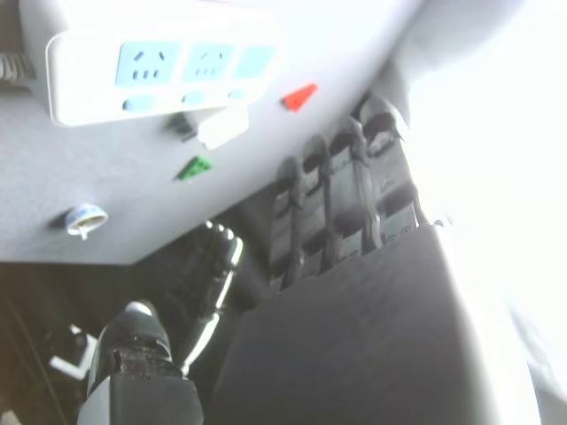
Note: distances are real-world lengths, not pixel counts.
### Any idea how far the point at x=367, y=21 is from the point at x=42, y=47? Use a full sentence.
The vector from the point at x=367, y=21 to the point at x=42, y=47 has a length of 33.4 cm.

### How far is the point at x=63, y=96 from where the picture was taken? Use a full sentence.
From the lens, the point at x=63, y=96 is about 15.1 cm away.

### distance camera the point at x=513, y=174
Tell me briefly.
The depth of the point at x=513, y=174 is 51.1 cm.

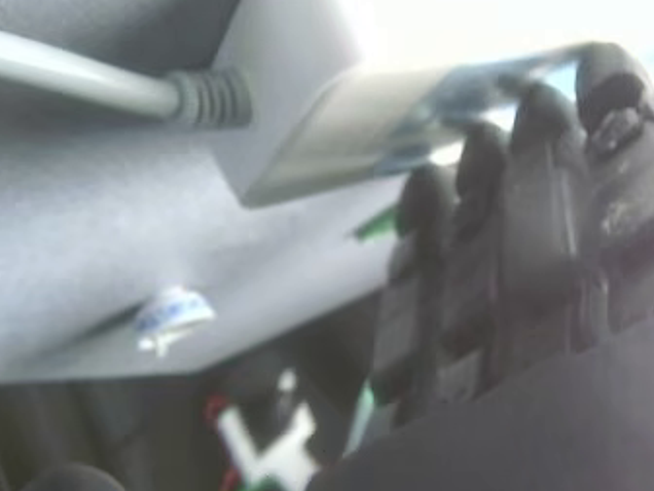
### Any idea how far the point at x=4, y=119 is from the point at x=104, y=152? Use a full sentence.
The vector from the point at x=4, y=119 to the point at x=104, y=152 has a length of 3.4 cm.

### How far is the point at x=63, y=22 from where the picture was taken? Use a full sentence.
From the lens, the point at x=63, y=22 is about 12.6 cm away.

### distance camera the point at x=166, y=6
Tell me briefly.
The depth of the point at x=166, y=6 is 13.3 cm.

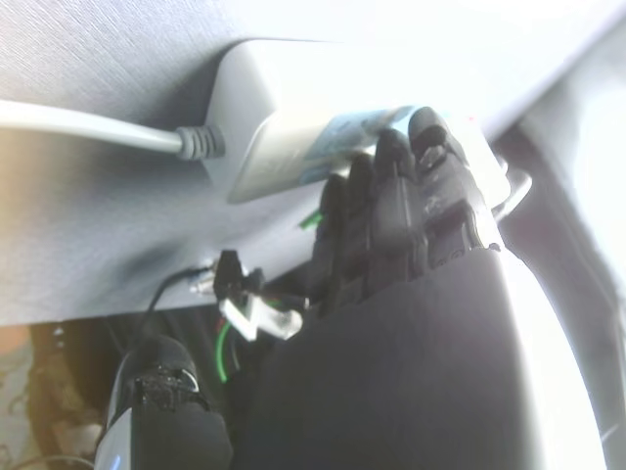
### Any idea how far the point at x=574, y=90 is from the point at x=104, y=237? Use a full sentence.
The vector from the point at x=574, y=90 to the point at x=104, y=237 has a length of 56.0 cm.

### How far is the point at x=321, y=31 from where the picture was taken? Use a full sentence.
From the lens, the point at x=321, y=31 is about 12.4 cm away.

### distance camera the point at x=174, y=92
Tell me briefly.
The depth of the point at x=174, y=92 is 11.5 cm.

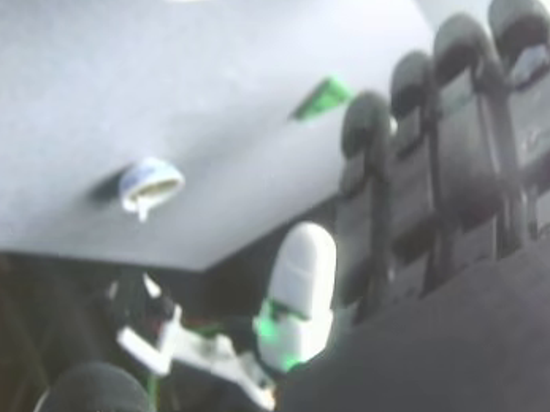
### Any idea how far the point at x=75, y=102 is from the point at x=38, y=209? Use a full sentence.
The vector from the point at x=75, y=102 to the point at x=38, y=209 has a length of 11.4 cm.

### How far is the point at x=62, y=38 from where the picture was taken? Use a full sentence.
From the lens, the point at x=62, y=38 is about 24.2 cm away.

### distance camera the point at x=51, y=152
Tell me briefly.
The depth of the point at x=51, y=152 is 31.9 cm.

